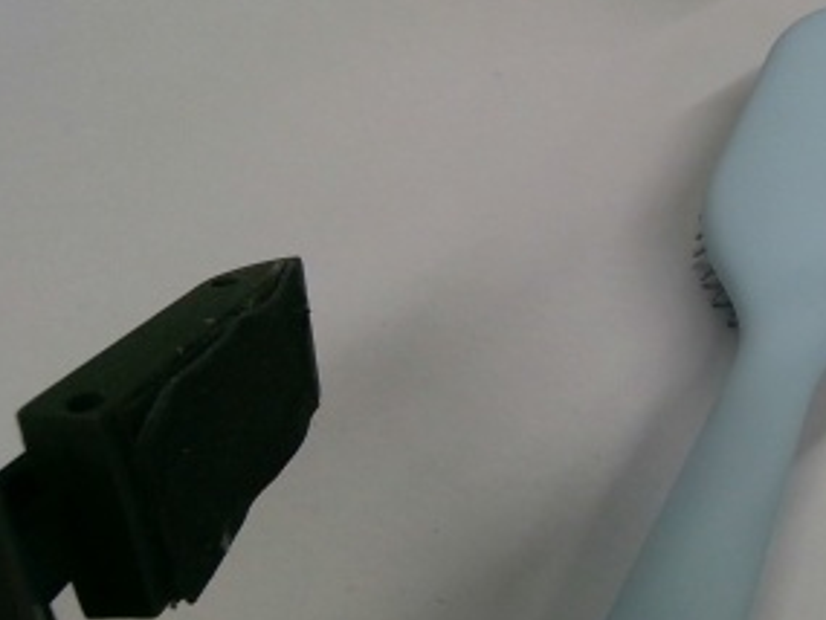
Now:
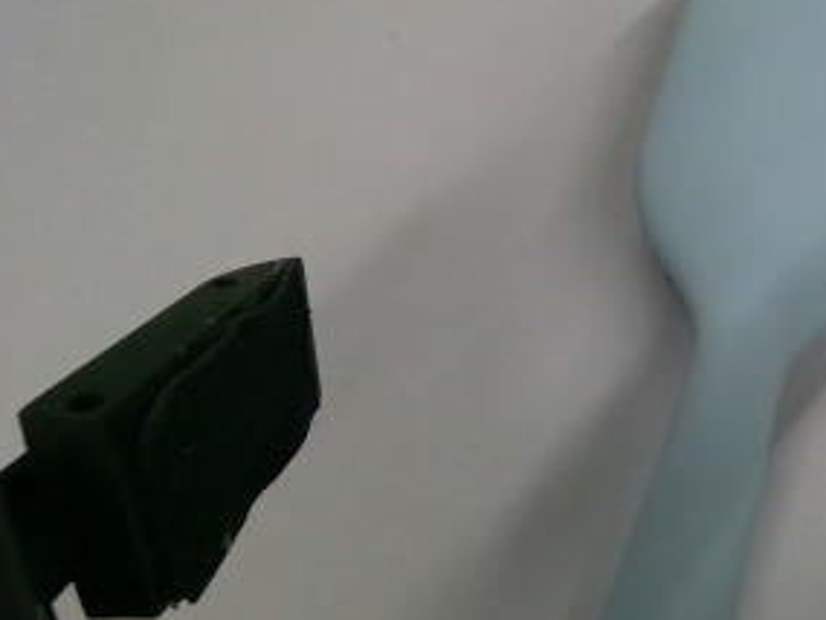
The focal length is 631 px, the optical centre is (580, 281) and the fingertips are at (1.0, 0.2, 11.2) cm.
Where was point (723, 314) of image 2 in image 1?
[768, 321]
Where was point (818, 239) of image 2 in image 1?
out of view
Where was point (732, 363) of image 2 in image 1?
[772, 363]
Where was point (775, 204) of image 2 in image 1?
[821, 234]
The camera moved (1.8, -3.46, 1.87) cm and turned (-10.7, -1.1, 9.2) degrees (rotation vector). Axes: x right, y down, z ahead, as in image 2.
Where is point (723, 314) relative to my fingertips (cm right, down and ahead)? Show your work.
Same point in image 1: (768, 321)
Lens distortion: small
With the camera's turn undone = (768, 321) rotated by (10.7, 1.1, -9.2) degrees = (778, 171)
Disparity in y = 171 − 314 = -143 px
Pixels from centre = 171 − 281 = -110 px
Depth = (focal length × move down − pixels from centre × move ahead) ÷ disparity = (631 × (-3.46) − (-110) × 1.87) ÷ (-143) = (-2183.26 − (-205.7)) ÷ (-143) = -1977.56 ÷ (-143) = 13.8 cm
Right of the camera = (x − centre x) × depth ÷ focal length = (723 − 580) × 13.8 ÷ 631 = 3.1 cm
Down from the camera = (y − centre y) × depth ÷ focal length = (314 − 281) × 13.8 ÷ 631 = 0.7 cm
From the fingertips = (right, down, depth) − fingertips = (3.1, 0.7, 13.8) − (1.0, 0.2, 11.2) = (2.1, 0.5, 2.6) cm
Is that point where the fingertips would close? no
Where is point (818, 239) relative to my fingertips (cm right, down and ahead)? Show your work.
Same point in image 1: out of view, so can't triangulate
Depth by eye ≈ 13.6 cm
Right of the camera = (x − centre x) × depth ÷ focal length = (818 − 580) × 13.6 ÷ 631 = 5.1 cm
Down from the camera = (y − centre y) × depth ÷ focal length = (239 − 281) × 13.6 ÷ 631 = -0.9 cm
From the fingertips = (right, down, depth) − fingertips = (5.1, -0.9, 13.6) − (1.0, 0.2, 11.2) = (4.1, -1.1, 2.4) cm
Is that point where the fingertips would close? no
